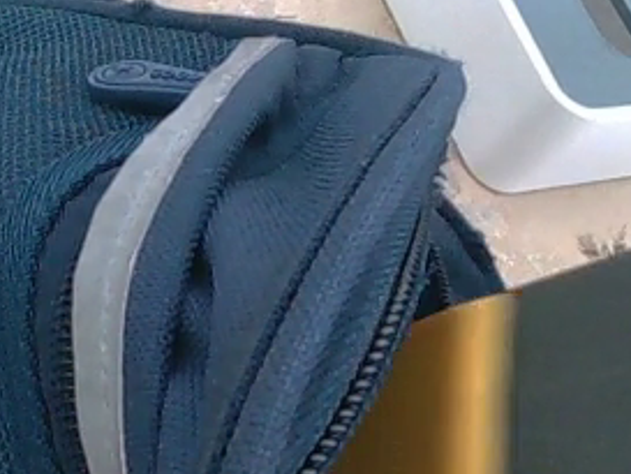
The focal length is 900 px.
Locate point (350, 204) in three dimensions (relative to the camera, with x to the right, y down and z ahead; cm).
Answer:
(0.3, -0.3, 9.4)

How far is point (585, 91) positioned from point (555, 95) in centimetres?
1.7

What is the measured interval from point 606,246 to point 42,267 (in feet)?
1.14

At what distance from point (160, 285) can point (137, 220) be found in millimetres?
11

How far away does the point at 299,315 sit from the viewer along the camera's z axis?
8.5 cm

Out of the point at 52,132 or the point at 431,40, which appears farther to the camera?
the point at 431,40

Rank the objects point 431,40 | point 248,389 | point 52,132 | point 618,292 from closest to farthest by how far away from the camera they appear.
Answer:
point 248,389
point 618,292
point 52,132
point 431,40

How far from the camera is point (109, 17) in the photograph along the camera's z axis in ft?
0.72

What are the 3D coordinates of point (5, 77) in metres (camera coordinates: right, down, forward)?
(-0.069, -0.035, 0.195)

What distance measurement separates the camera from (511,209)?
1.408 feet

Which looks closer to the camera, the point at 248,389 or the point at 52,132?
the point at 248,389

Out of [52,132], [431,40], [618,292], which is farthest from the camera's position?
[431,40]

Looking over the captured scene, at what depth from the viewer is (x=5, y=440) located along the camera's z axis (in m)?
0.15

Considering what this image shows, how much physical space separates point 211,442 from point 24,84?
0.14 meters

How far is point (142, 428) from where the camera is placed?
0.344ft

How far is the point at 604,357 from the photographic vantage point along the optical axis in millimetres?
111

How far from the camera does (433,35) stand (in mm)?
433

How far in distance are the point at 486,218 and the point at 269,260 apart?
13.12 inches

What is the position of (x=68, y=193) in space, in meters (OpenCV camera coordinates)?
(-0.044, -0.008, 0.158)

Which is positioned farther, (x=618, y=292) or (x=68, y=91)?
(x=68, y=91)

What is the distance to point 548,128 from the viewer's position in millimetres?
392

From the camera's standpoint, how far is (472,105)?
41.9cm

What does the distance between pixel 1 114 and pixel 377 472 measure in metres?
0.11
